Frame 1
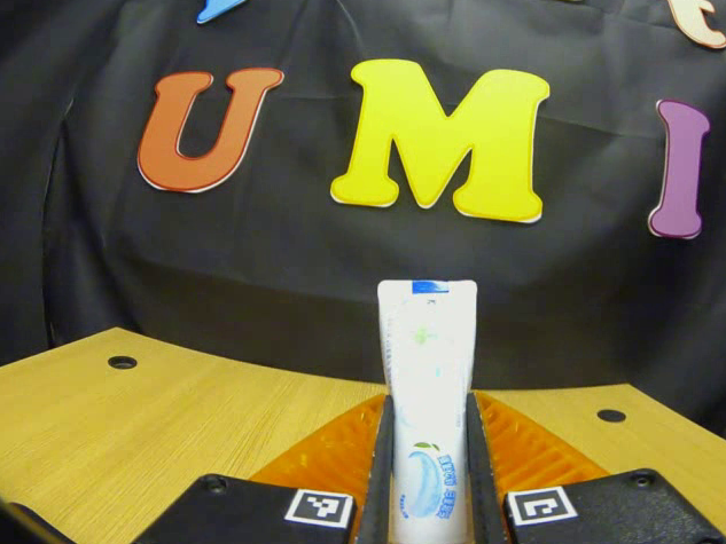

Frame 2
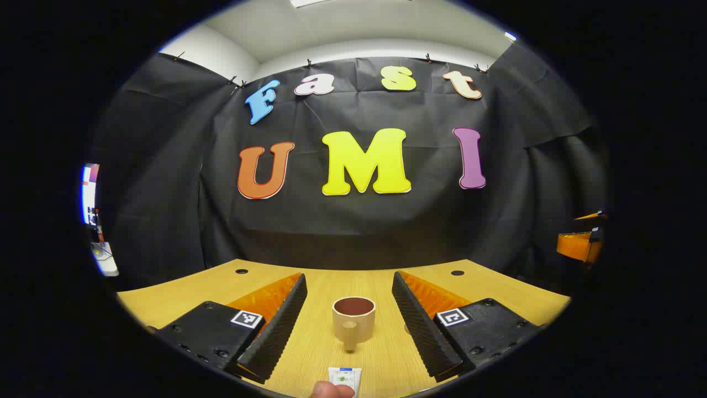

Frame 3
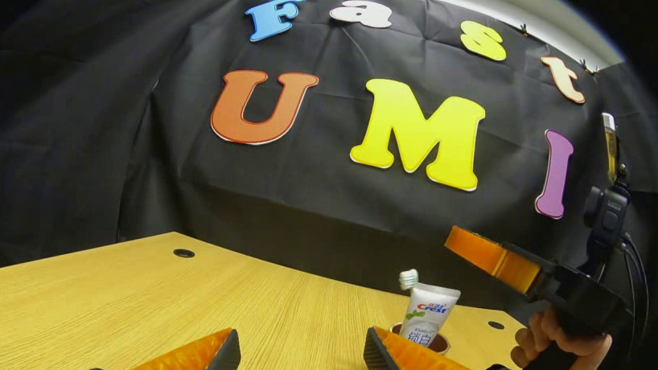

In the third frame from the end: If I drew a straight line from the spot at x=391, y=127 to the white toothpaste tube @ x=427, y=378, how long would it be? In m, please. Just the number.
0.537
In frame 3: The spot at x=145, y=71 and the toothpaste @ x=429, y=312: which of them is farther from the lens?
spot at x=145, y=71
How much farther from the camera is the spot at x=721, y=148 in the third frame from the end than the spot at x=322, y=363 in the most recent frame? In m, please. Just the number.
0.216
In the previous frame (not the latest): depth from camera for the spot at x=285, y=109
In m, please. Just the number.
0.734
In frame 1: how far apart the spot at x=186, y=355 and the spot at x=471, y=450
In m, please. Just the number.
0.639
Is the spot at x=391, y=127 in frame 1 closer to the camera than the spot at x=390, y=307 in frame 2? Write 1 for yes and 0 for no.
0
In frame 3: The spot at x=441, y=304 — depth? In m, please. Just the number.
0.190
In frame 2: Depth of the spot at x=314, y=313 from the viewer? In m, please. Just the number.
0.333
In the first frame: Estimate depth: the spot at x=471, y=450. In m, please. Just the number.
0.098
